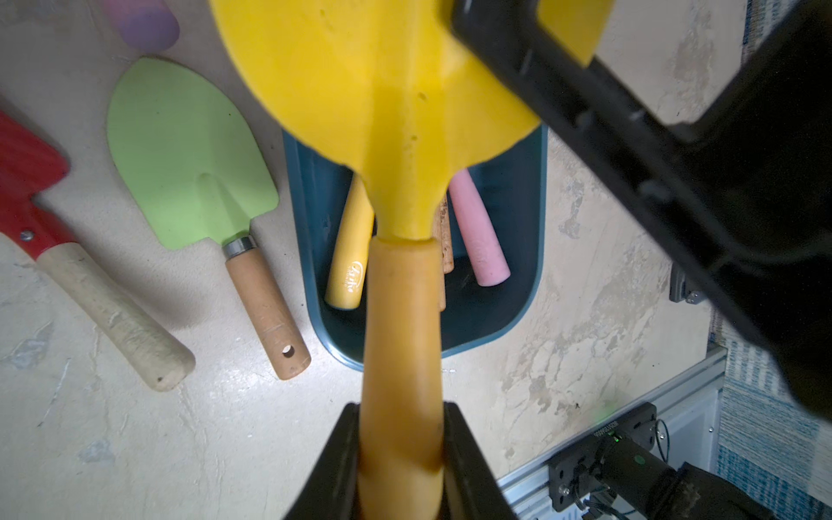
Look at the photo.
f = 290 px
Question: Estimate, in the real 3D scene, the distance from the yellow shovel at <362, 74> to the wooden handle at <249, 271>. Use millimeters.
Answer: roughly 153 millimeters

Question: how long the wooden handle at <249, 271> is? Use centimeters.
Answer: roughly 7.8 centimeters

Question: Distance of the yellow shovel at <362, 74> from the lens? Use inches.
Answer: roughly 2.2 inches

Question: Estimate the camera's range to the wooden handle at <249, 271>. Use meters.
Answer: roughly 0.177 meters

